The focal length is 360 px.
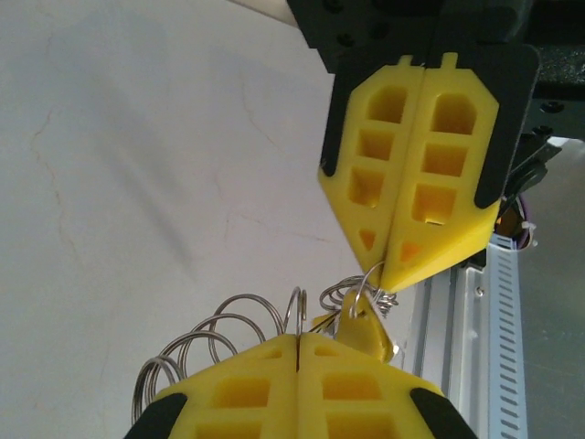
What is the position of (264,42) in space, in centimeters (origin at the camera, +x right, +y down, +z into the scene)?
(-5.0, -30.9, 62.6)

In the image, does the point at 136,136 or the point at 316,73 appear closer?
the point at 136,136

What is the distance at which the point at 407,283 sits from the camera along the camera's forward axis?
0.334 ft

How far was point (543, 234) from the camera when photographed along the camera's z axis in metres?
0.500

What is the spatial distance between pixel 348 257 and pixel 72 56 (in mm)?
474

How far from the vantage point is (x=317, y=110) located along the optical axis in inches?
21.65

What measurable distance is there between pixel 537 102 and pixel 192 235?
0.331 meters

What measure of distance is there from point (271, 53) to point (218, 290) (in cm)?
43.9

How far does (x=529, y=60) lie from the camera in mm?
83

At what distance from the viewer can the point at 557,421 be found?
0.353m

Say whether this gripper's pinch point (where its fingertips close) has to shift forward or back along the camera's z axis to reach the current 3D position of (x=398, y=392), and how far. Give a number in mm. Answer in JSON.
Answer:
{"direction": "back", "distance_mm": 31}

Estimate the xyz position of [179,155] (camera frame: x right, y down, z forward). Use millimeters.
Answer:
(-140, -79, 443)

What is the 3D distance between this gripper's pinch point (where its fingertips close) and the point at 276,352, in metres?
0.015

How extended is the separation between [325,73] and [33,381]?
22.23 inches

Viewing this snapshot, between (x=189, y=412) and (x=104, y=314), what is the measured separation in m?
0.308

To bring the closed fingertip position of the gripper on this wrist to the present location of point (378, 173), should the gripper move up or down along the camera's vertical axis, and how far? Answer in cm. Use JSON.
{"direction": "up", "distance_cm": 4.8}

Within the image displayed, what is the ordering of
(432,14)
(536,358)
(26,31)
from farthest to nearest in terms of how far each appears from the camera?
(26,31), (536,358), (432,14)

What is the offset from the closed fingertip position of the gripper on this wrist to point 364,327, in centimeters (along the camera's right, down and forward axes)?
(2.1, -0.1, 1.9)

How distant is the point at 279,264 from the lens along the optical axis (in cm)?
38.6

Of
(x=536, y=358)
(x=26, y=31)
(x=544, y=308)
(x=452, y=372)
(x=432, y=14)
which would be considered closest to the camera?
(x=432, y=14)

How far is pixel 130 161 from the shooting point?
1.384 ft

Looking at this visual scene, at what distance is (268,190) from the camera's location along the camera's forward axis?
44.1 centimetres

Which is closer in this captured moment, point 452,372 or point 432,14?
point 432,14

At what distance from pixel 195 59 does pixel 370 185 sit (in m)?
0.540

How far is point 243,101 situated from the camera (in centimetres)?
52.5

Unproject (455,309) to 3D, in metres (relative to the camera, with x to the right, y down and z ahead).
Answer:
(0.182, 0.101, 0.400)

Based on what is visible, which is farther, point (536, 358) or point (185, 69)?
point (185, 69)
